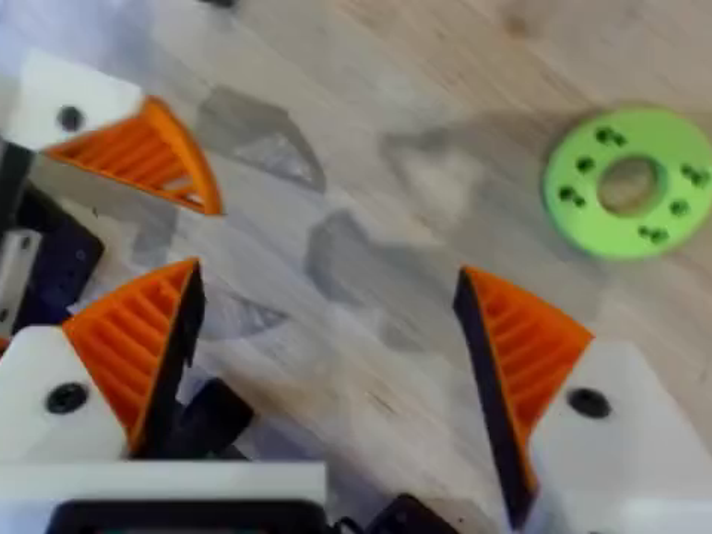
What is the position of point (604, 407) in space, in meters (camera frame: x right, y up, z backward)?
(0.053, -0.030, -0.120)

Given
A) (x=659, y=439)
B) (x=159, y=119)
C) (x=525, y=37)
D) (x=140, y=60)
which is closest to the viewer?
(x=659, y=439)

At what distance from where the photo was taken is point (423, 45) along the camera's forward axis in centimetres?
35.0

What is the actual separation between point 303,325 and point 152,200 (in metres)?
0.150

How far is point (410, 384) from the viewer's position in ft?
1.305

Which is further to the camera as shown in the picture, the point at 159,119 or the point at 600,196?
the point at 600,196

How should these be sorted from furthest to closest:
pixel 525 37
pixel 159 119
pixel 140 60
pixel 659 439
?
pixel 140 60 > pixel 525 37 > pixel 159 119 > pixel 659 439

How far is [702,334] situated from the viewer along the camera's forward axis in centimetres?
35.7

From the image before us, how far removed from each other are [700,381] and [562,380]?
0.292 metres

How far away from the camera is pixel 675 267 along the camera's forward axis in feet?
1.154

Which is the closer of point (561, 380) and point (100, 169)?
point (561, 380)

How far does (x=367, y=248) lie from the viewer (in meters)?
0.383

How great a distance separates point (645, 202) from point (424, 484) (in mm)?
246

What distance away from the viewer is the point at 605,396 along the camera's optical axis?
0.122 meters

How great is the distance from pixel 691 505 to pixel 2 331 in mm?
281

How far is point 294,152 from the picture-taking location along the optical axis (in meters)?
0.378

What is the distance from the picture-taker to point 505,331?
149 mm

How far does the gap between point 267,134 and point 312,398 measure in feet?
0.655

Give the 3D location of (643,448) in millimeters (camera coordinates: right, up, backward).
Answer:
(56, -35, -110)

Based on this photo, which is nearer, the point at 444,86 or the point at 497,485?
the point at 444,86

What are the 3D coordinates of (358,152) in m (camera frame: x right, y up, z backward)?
(0.001, 0.079, -0.371)

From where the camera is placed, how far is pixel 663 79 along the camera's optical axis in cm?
33.2

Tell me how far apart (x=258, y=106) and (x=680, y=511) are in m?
0.341
